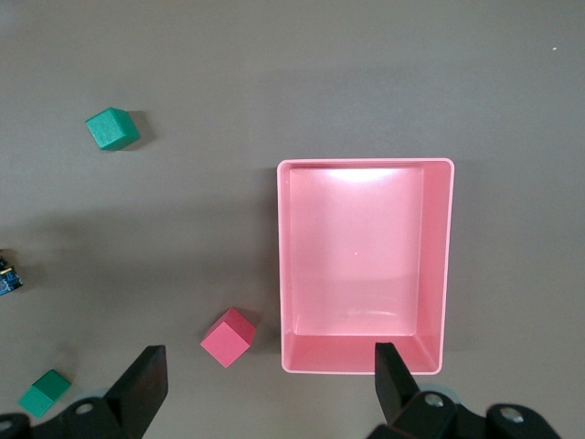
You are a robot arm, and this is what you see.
<question>Would the gripper, opening to 10 centimeters, be wide enough for the green cube seen at (112, 128)?
A) Yes B) No</question>
<answer>A</answer>
<question>For the green cube seen at (112, 128), the stationary target, which direction must the pink rectangular plastic bin seen at (364, 223) be moved horizontally in the image?
A) left B) right</question>
<answer>A</answer>
<question>Relative to the photo, should the pink rectangular plastic bin seen at (364, 223) be pushed down or up so it arrives at the green cube seen at (112, 128)?
A) down B) up</question>
<answer>B</answer>
